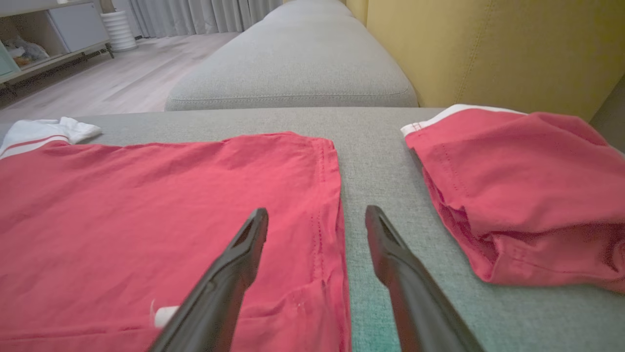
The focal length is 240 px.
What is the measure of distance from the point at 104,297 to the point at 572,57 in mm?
651

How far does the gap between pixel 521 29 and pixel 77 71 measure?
10.289 feet

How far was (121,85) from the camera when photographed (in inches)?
66.35

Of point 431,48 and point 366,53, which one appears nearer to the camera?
point 431,48

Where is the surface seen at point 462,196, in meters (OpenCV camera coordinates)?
(0.095, 0.000, 0.153)

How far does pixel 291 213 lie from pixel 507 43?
1.536ft

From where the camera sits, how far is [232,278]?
0.072m

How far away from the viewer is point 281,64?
0.534 m

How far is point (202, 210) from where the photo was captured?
168mm

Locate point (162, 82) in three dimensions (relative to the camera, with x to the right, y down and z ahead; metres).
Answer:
(-1.066, -0.803, 1.683)

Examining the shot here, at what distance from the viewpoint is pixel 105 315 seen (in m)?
0.119

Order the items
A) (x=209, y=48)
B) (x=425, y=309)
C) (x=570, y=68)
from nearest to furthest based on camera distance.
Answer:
(x=425, y=309) → (x=570, y=68) → (x=209, y=48)

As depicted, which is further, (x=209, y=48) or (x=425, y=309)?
(x=209, y=48)

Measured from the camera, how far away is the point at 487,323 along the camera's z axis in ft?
0.381

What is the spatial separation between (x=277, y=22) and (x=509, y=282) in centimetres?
123.9

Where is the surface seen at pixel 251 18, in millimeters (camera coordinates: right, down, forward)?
(-809, -2314, 3098)

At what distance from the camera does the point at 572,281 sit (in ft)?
0.405

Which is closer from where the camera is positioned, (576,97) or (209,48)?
(576,97)

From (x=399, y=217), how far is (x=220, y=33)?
3855mm

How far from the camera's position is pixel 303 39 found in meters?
0.721

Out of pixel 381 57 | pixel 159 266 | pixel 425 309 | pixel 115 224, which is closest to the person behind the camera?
pixel 425 309

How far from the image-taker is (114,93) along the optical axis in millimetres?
1581

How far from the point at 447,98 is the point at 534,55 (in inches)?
5.42
